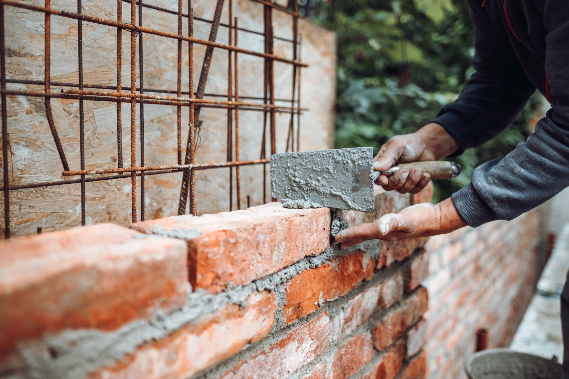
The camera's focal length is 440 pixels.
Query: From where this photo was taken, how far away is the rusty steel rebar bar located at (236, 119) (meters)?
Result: approximately 0.793 meters
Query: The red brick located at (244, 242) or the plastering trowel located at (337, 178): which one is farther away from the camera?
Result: the plastering trowel
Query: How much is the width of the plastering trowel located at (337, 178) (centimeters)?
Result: approximately 9.4 centimeters
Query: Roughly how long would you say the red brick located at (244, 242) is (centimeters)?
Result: approximately 25.4 centimeters
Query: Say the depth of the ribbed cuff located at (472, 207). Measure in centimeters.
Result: approximately 69.1 centimeters
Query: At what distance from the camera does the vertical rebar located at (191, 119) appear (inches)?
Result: approximately 28.2 inches
